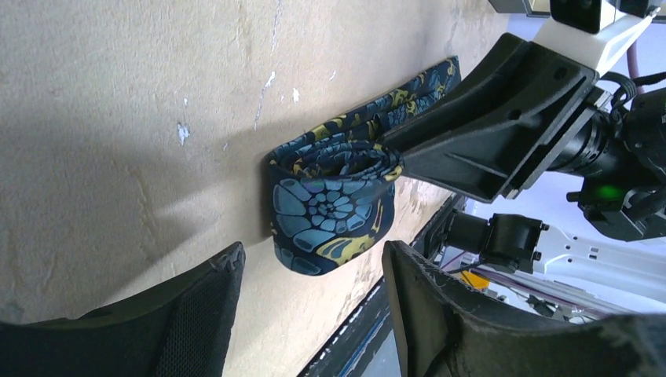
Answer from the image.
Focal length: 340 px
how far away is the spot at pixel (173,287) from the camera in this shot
about 9.3 cm
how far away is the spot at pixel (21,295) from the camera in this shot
about 10.4 cm
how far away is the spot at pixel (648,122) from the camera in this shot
about 22.4 cm
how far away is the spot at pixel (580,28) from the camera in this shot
about 21.0 cm
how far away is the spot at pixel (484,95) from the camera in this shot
about 23.7 cm
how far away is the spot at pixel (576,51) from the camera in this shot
about 20.7 cm
